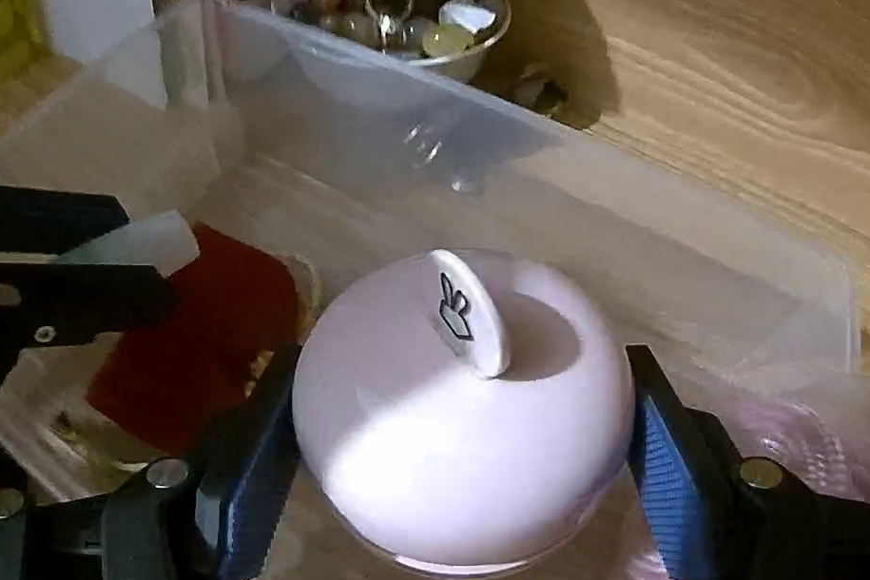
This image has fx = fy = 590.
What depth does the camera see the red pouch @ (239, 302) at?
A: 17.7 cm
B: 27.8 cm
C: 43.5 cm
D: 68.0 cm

A

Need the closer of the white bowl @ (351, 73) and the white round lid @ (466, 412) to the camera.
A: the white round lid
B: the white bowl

A

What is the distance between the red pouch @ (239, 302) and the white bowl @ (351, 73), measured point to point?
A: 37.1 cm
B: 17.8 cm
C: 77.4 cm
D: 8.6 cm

D

